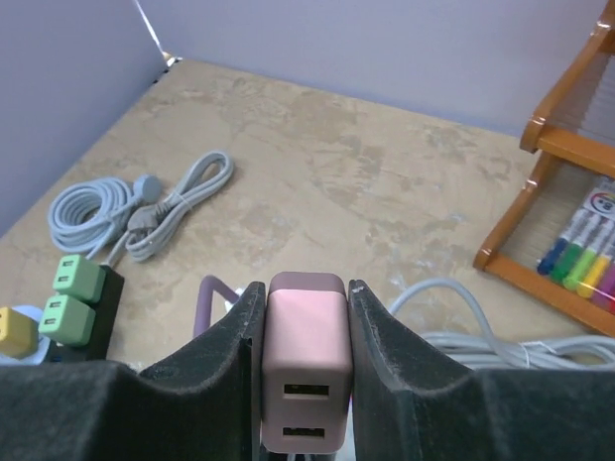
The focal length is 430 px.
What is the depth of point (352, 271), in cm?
47.1
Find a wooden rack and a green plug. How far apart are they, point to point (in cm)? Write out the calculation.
Wooden rack: pixel (569, 146), depth ≈ 30.9 cm
Green plug: pixel (78, 277), depth ≈ 45.1 cm
Gap across the image ≈ 44.5 cm
Depth gap = 45.1 - 30.9 = 14.2 cm
Total distance = √(gap across the image² + depth gap²) = √(44.5² + 14.2²) = 46.7 cm
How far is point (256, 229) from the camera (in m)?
0.527
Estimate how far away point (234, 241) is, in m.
0.524
